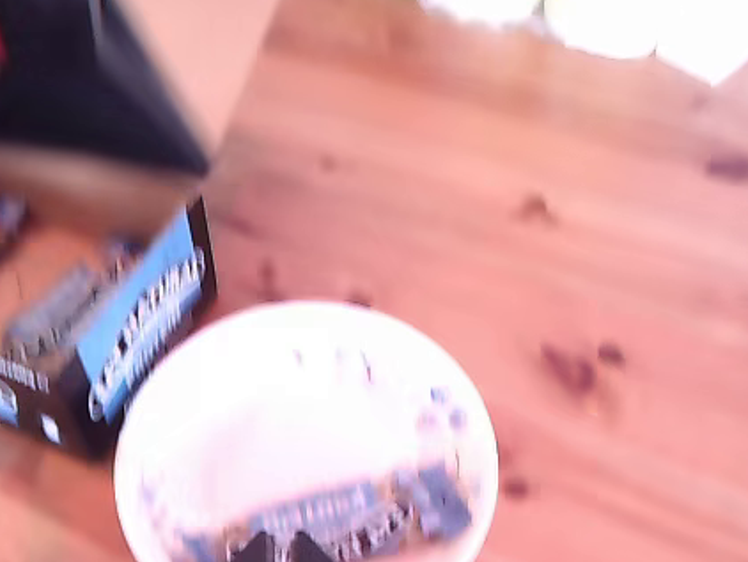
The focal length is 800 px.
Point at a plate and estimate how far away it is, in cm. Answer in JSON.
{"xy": [289, 401], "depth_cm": 45.6}
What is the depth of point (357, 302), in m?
0.51
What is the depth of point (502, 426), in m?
0.45
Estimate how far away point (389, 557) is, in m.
0.39
